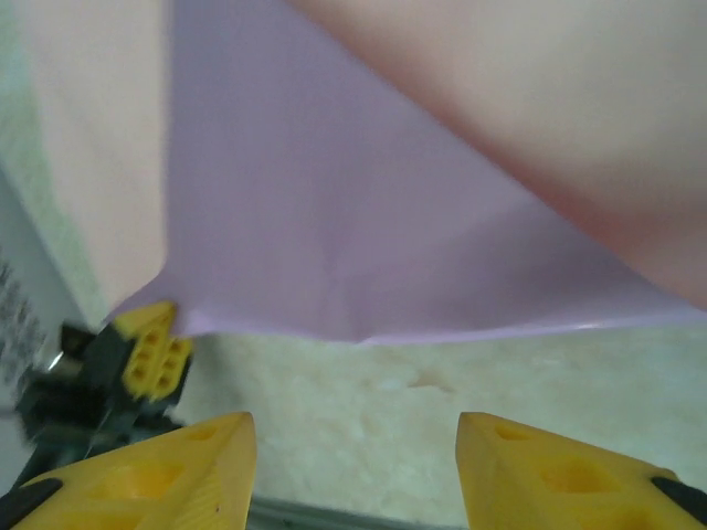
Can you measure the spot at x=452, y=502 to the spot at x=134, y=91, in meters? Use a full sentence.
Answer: The Euclidean distance from the spot at x=452, y=502 to the spot at x=134, y=91 measures 0.314 m.
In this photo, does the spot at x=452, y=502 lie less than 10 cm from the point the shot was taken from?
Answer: No
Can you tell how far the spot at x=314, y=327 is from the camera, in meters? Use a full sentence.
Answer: Relative to the camera, the spot at x=314, y=327 sits at a depth of 0.243 m.
